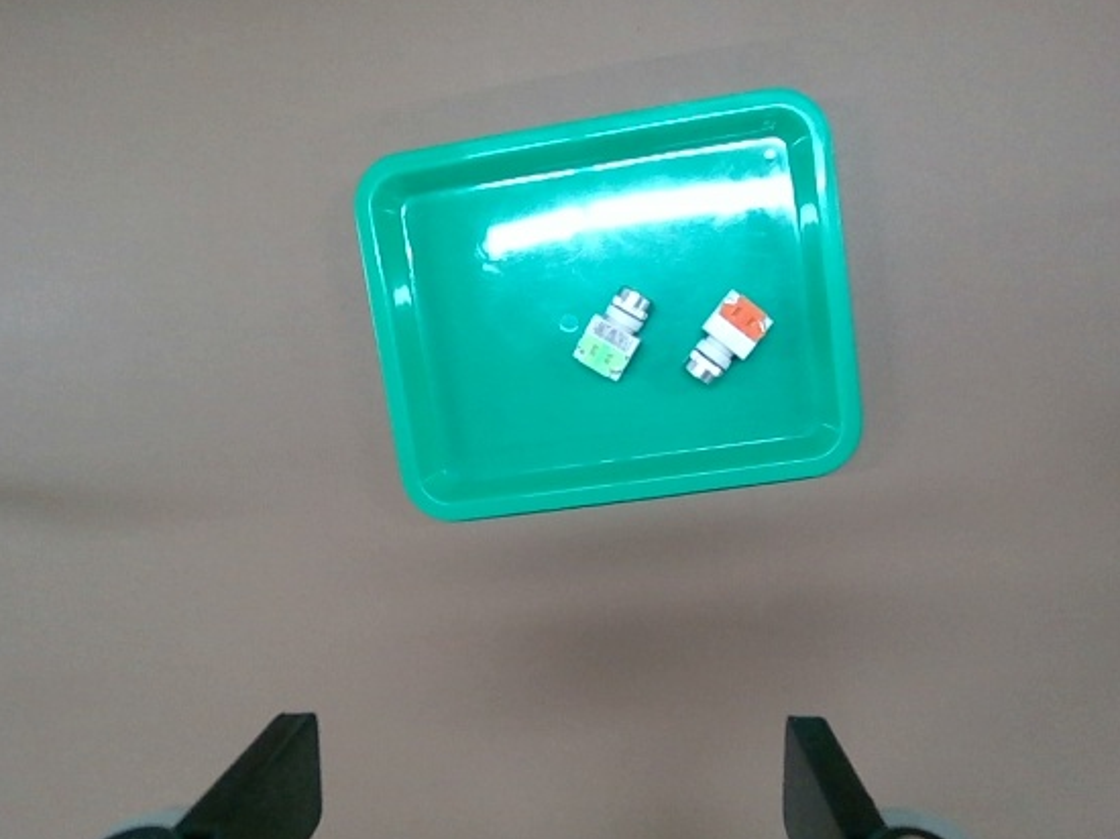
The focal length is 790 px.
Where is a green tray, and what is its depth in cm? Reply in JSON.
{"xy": [497, 243], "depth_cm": 57.4}
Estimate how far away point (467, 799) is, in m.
0.634
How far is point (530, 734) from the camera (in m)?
0.622
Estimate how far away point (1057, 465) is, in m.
0.561
